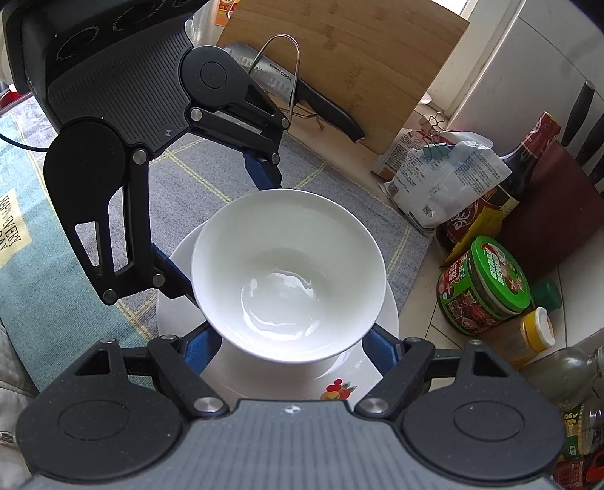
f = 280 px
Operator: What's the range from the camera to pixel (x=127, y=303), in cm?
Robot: Depth: 20.2 cm.
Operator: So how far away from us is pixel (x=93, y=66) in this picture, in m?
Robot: That's 0.080 m.
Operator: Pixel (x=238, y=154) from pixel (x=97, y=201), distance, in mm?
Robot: Around 266 mm, point to point.
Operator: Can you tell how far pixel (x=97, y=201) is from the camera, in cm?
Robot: I'd estimate 10.0 cm.
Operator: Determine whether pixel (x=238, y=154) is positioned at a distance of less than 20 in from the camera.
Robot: yes
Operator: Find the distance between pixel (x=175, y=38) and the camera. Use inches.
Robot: Roughly 4.1 in.
